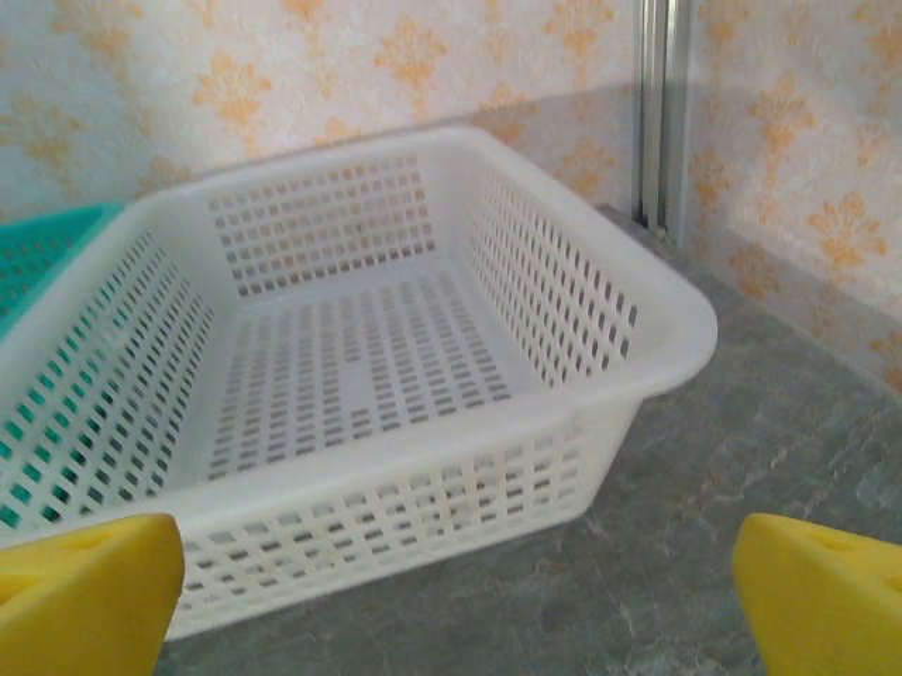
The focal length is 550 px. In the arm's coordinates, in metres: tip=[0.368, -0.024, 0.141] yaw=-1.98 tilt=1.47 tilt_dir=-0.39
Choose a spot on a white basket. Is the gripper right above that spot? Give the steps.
White basket: at (371, 359)
Where the gripper would land: below the picture
Gap right in the picture: about -0.076 m
Gap up in the picture: about 0.233 m
Picture right, in the arm's axes = (cos(yaw), sin(yaw)) = (cos(-1.98), sin(-1.98)) = (-0.398, -0.917)
Picture up, in the arm's axes = (-sin(yaw), cos(yaw)) = (0.917, -0.398)
Move = gap right * picture right + gap up * picture up = -0.076 * (-0.398, -0.917) + 0.233 * (0.917, -0.398) = (0.244, -0.023) m
Target = tip + move = (0.368, -0.024) + (0.244, -0.023) = (0.612, -0.047) m
Distance to move = sqrt(0.244^2 + (-0.023)^2) = 0.245 m
Lined up (within 0.02 m)? 0.245 >= 0.02, so no
